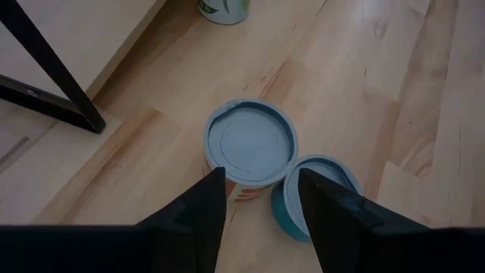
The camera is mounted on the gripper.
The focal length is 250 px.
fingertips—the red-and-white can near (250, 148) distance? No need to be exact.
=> approx. 6 cm
